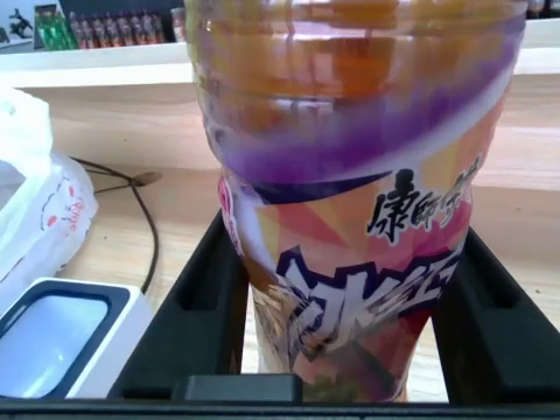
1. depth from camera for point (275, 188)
7.0 cm.
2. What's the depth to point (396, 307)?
8.2 cm.
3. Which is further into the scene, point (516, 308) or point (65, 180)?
Point (65, 180).
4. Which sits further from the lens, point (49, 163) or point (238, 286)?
Point (49, 163).
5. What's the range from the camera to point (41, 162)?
35.9 cm.
